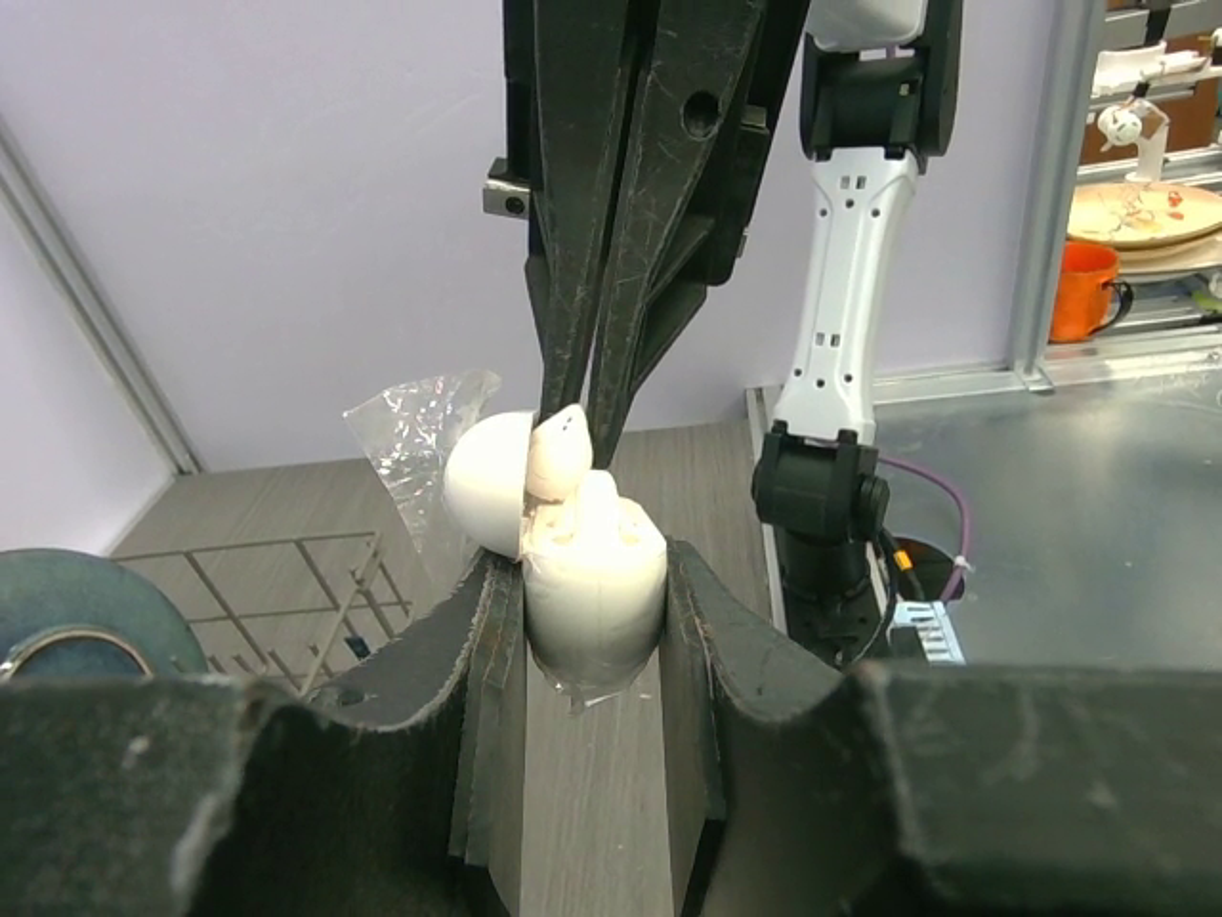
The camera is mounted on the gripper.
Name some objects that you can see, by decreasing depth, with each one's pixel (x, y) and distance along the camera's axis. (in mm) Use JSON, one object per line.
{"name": "beige plate", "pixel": [1131, 216], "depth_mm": 918}
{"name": "beige plate", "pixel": [1177, 255], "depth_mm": 866}
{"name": "orange mug", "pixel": [1089, 274], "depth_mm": 773}

